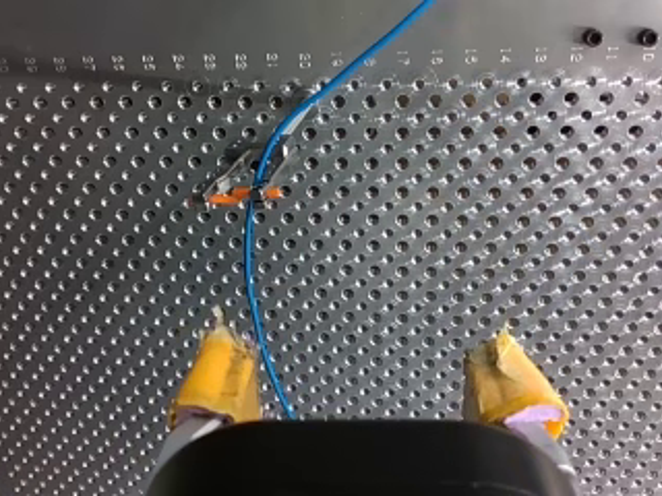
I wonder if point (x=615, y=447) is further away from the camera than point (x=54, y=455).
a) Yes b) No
b
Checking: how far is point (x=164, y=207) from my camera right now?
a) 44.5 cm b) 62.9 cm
a
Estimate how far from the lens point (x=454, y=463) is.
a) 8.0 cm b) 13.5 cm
a
